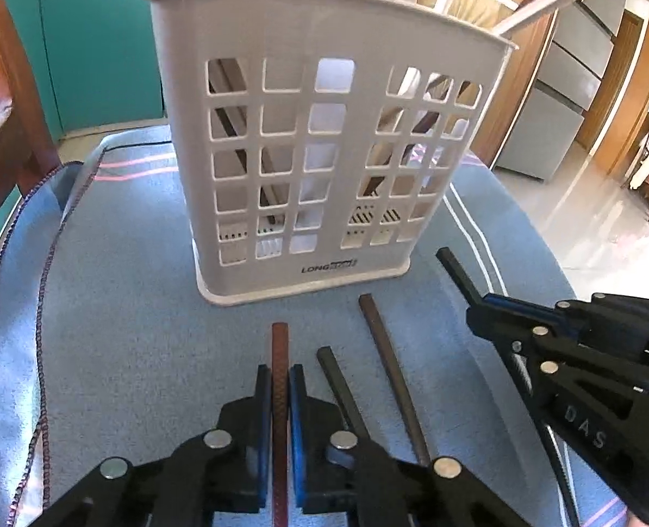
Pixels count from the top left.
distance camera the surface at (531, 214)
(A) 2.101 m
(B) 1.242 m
B
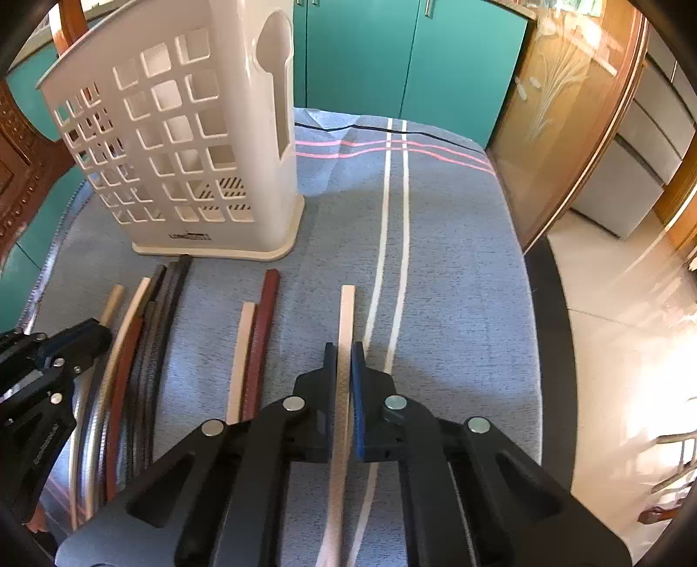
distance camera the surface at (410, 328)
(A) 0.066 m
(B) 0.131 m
B
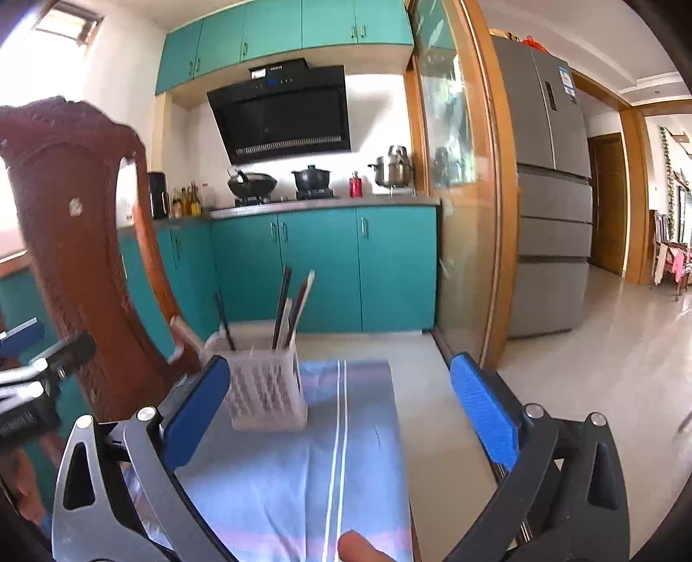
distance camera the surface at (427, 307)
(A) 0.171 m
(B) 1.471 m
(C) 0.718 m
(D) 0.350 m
B
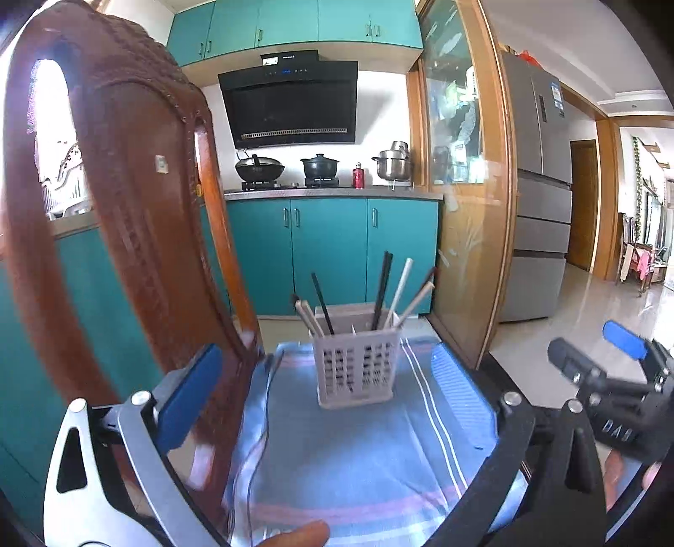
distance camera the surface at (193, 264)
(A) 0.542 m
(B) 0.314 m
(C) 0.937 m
B
